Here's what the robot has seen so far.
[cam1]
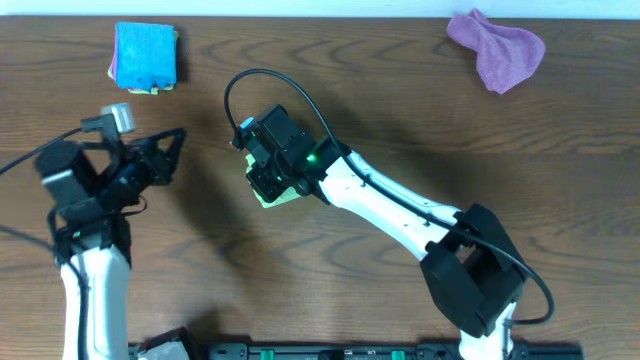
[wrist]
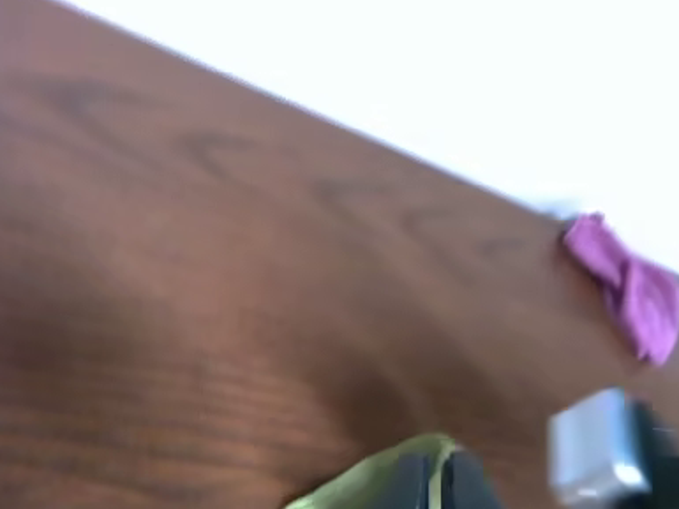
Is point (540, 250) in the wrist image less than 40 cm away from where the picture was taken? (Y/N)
N

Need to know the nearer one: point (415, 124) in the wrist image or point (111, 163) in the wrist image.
Pretty sure it's point (111, 163) in the wrist image.

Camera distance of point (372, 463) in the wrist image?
Its depth is about 36.7 cm.

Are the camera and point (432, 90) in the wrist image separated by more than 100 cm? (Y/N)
N

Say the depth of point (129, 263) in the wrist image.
It's roughly 36.1 cm from the lens.

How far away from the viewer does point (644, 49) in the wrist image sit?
It's roughly 56.7 cm from the lens.

